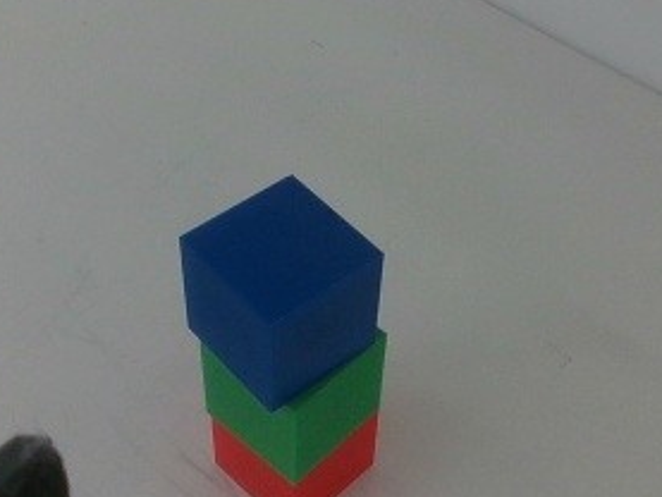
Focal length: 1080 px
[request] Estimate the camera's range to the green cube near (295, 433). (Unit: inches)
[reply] 15.7
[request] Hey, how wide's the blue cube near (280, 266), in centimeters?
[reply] 7.1
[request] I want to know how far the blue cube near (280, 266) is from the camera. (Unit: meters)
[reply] 0.371
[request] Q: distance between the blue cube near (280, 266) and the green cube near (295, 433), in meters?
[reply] 0.068
